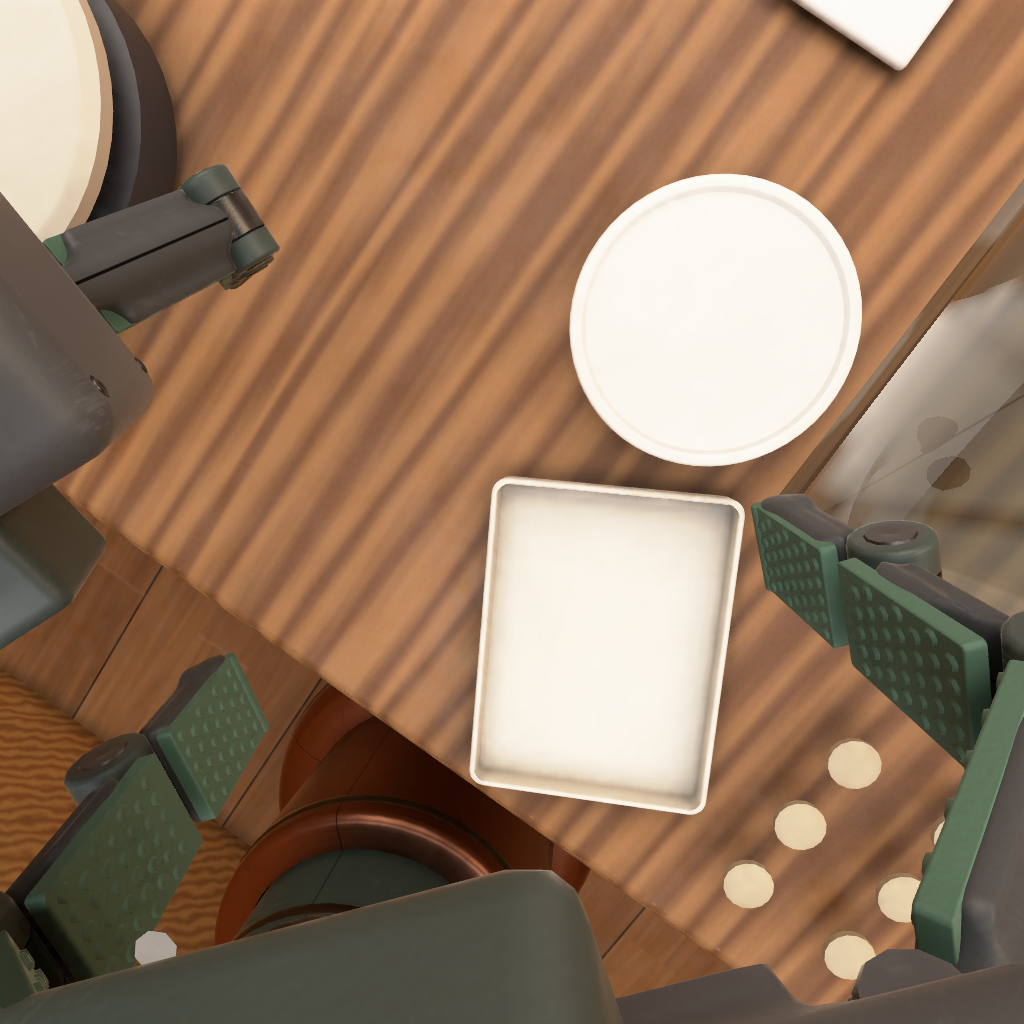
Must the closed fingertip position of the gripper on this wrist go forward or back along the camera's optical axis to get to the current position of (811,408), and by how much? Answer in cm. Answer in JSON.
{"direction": "forward", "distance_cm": 10.2}

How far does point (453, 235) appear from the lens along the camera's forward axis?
31.7cm

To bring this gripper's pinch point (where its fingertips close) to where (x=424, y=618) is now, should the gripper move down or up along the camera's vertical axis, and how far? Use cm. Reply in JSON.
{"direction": "down", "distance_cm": 2.9}

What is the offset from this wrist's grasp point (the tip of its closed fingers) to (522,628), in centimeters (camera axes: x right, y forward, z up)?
(0.9, 16.5, -3.2)

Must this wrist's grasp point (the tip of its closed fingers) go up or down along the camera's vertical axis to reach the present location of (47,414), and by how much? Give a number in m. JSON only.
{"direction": "up", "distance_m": 0.043}

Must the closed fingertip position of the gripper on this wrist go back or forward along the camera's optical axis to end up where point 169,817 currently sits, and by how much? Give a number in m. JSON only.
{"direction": "back", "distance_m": 0.041}

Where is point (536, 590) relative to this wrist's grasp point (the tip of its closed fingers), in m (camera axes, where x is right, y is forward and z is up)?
(0.016, 0.162, -0.012)

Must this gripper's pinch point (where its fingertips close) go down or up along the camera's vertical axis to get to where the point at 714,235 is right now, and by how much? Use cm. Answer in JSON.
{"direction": "up", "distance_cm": 14.4}

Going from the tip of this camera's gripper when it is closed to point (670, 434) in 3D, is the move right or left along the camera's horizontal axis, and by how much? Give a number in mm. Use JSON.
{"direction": "right", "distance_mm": 72}

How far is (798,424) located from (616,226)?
0.114 m

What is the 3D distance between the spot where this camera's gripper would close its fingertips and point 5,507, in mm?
107

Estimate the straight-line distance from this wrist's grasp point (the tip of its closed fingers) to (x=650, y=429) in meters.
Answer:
0.144

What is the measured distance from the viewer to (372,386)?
13.02 inches

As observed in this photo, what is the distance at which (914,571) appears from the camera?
11.6cm

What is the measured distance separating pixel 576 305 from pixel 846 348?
113 millimetres

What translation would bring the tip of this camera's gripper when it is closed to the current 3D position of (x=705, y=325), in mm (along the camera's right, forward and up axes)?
(85, 104, 107)

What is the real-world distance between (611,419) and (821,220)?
0.115 m

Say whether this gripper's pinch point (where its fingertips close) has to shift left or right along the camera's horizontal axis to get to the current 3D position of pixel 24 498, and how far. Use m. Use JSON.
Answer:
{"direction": "left", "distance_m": 0.076}

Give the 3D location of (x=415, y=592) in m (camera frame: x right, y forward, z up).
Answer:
(-0.051, 0.342, -0.043)

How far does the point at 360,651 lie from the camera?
0.350 meters
